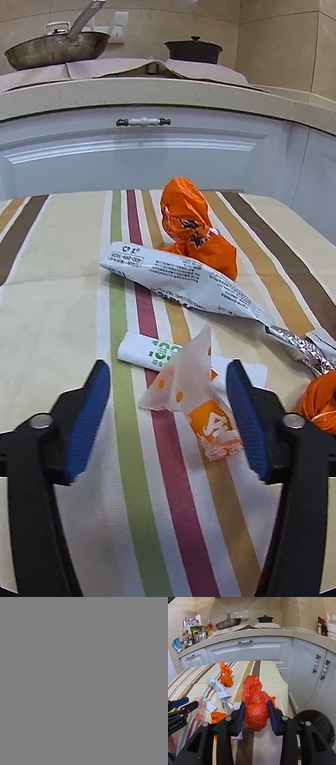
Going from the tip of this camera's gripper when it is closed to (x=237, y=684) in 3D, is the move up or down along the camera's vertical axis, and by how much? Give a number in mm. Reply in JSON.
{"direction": "up", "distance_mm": 28}

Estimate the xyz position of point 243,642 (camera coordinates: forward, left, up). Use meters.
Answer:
(0.587, 0.068, 0.308)

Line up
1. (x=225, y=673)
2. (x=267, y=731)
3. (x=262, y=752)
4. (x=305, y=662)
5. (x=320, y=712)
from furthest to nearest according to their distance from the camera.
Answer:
(x=305, y=662) > (x=320, y=712) > (x=225, y=673) > (x=267, y=731) > (x=262, y=752)

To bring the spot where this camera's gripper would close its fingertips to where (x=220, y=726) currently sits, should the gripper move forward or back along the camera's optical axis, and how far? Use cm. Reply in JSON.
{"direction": "back", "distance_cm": 6.5}

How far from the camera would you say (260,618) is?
2.244 ft

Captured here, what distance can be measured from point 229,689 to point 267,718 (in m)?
0.173

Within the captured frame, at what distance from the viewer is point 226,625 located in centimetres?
64.5

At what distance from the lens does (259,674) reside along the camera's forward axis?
0.302 m

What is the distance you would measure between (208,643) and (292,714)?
1078 millimetres

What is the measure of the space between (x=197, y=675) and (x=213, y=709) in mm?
312

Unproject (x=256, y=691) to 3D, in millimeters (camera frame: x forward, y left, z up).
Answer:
(125, -7, -16)

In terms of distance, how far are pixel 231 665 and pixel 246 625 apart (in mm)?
419

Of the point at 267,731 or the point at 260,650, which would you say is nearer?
the point at 267,731

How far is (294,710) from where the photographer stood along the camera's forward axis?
75.2 centimetres

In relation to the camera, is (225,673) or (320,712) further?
(320,712)

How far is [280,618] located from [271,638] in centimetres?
71.6

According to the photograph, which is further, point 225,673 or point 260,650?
point 260,650

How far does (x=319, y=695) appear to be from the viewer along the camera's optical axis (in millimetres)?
340

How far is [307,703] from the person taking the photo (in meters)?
0.471

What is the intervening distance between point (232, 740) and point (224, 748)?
0.104m

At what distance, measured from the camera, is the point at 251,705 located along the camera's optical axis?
0.109 meters

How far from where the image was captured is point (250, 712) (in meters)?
0.101

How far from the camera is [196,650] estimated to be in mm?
594

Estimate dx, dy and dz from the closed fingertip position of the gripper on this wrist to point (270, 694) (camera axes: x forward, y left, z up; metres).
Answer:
(0.083, -0.042, 0.004)

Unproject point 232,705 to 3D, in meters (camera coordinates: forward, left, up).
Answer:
(0.182, 0.048, -0.059)

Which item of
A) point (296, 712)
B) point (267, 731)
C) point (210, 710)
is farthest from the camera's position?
point (296, 712)

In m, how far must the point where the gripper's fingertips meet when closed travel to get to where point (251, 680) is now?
0.046
